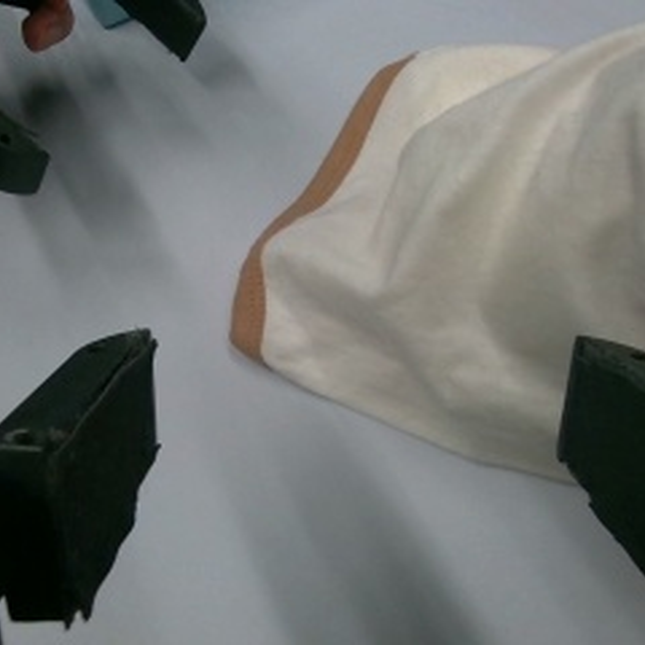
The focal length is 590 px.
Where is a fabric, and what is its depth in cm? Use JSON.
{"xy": [611, 189], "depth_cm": 11.5}
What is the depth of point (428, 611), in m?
0.139
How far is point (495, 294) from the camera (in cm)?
13.9
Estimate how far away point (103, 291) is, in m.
0.210
